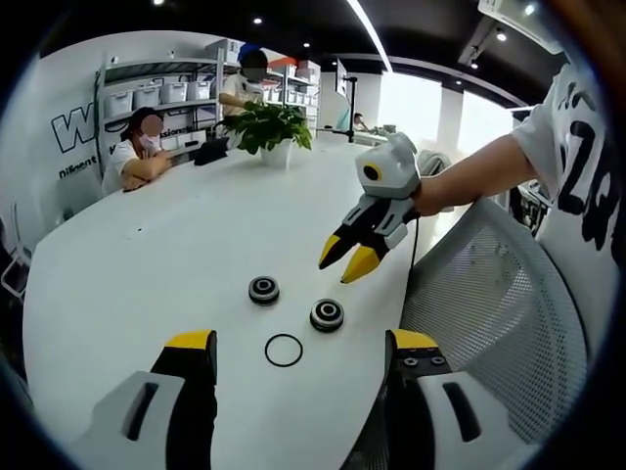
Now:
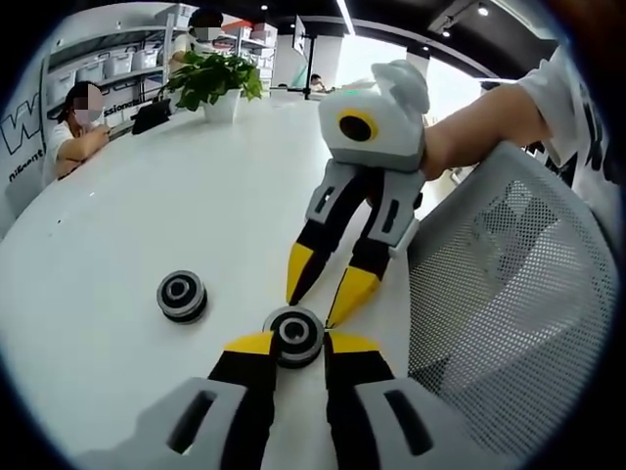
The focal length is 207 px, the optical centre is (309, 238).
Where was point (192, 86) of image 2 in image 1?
[251, 132]
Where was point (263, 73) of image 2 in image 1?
[309, 111]
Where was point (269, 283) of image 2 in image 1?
[316, 288]
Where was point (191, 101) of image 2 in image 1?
[250, 145]
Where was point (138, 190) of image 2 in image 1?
[217, 219]
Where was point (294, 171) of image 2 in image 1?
[337, 218]
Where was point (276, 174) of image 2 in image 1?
[324, 220]
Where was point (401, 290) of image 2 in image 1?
[398, 300]
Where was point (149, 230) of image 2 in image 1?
[234, 250]
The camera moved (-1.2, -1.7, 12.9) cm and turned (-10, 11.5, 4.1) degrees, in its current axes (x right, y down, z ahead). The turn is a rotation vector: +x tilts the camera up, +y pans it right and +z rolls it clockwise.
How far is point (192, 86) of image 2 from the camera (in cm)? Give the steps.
Match in image 1: (251, 132)
Lens distortion: too large to triangulate
Depth by eye: about 48.4 cm
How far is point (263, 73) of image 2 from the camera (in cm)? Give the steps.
Match in image 1: (309, 111)
Lens distortion: too large to triangulate
Depth by eye: about 320.5 cm
